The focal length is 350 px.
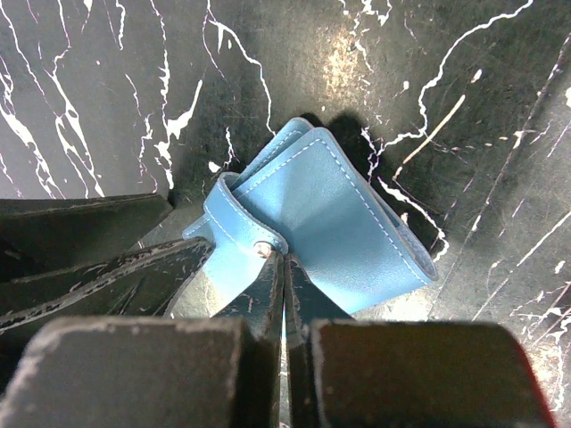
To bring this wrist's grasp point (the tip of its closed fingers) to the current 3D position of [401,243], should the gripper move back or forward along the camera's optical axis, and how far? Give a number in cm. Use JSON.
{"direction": "back", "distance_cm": 2.8}

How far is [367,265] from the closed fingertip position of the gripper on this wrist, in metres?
0.036

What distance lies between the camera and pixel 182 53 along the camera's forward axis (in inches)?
5.67

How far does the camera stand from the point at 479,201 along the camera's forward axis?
0.119m

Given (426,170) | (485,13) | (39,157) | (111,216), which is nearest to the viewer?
(485,13)

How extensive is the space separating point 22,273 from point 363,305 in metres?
0.150

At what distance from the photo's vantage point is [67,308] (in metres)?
0.117

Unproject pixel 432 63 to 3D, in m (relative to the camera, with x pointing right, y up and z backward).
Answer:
(0.044, 0.047, -0.106)

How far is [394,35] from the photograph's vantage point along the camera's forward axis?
107 mm

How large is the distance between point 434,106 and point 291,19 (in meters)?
0.056

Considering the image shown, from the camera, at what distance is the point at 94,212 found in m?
0.165

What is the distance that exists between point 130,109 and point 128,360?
169mm

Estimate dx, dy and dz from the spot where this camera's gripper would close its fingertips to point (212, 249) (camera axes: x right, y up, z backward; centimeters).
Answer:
(-3.5, 0.4, -2.1)

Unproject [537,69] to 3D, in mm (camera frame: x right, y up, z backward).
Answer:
(69, 41, -96)

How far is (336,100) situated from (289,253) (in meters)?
0.062

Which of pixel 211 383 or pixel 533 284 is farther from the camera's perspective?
pixel 533 284

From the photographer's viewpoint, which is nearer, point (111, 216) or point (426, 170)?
point (426, 170)

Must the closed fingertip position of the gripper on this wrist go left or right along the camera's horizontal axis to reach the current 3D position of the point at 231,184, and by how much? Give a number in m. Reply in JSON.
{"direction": "left", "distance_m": 0.023}

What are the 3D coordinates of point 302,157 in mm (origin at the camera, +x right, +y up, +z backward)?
(5, 21, -123)

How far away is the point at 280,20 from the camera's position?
120 millimetres

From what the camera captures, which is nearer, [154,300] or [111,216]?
[154,300]

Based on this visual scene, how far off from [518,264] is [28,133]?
0.925 ft

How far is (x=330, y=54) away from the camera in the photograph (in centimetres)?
11.8

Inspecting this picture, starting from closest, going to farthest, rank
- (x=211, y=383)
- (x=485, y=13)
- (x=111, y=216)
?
(x=211, y=383) → (x=485, y=13) → (x=111, y=216)

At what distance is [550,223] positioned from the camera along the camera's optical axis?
4.43 inches

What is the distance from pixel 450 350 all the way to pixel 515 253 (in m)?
0.110

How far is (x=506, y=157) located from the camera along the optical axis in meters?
0.109
